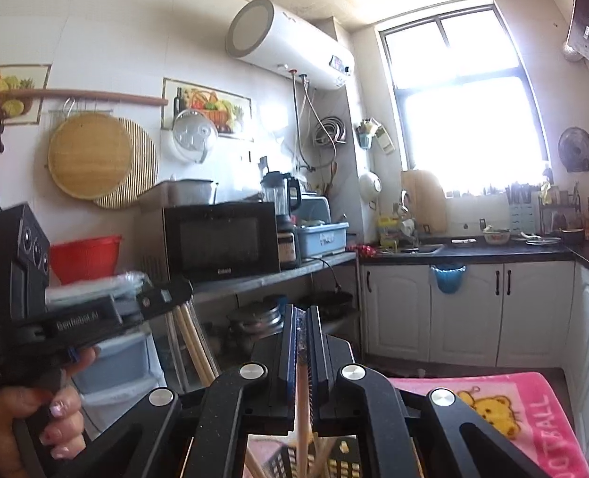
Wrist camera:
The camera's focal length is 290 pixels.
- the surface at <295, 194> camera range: 1.335 meters
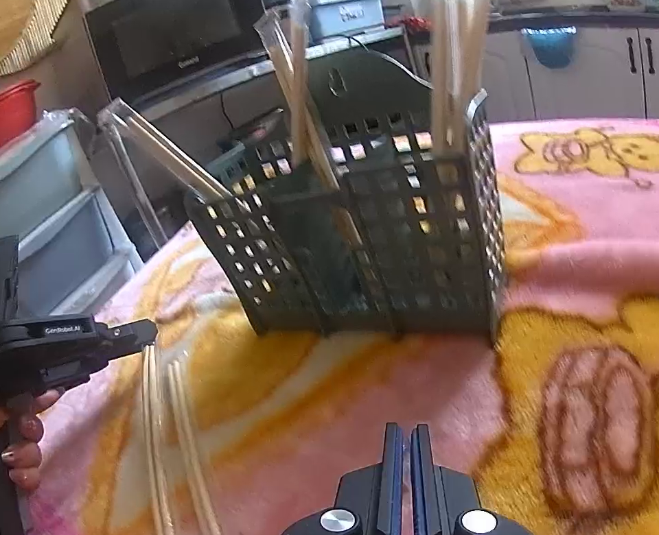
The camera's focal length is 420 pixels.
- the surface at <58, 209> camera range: 0.722 meters
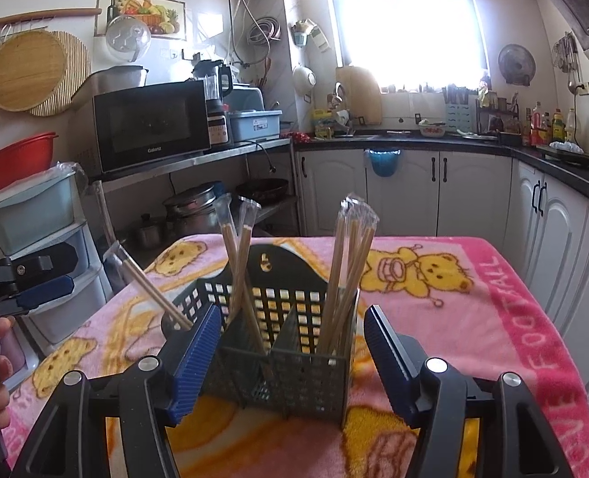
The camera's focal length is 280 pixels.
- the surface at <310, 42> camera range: 1.740 meters
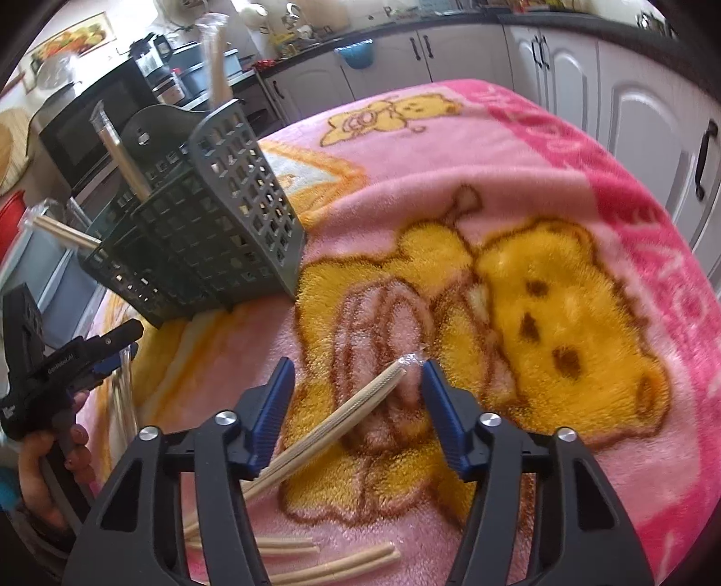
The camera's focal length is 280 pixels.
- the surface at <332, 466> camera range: 0.109 meters
